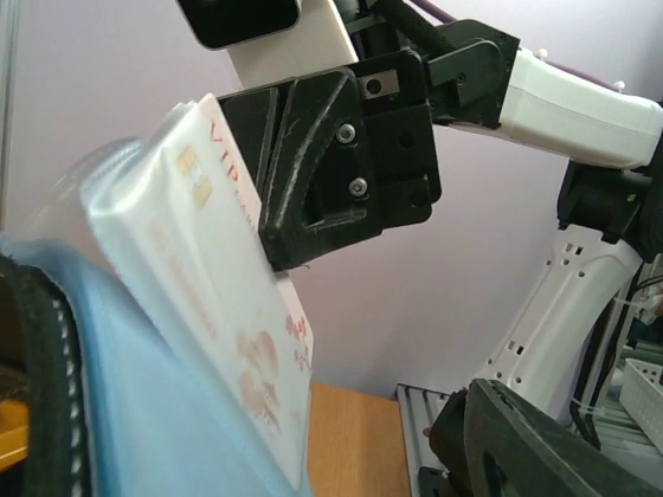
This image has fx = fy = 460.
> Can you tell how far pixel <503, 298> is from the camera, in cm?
Approximately 72.9 centimetres.
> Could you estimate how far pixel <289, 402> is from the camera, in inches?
Approximately 4.4 inches.
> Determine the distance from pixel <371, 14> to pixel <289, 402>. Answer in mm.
Approximately 213 millimetres.
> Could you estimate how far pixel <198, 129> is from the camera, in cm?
Approximately 9.5 centimetres.
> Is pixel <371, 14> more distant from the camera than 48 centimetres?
Nope.
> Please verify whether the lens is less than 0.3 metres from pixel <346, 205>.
Yep.
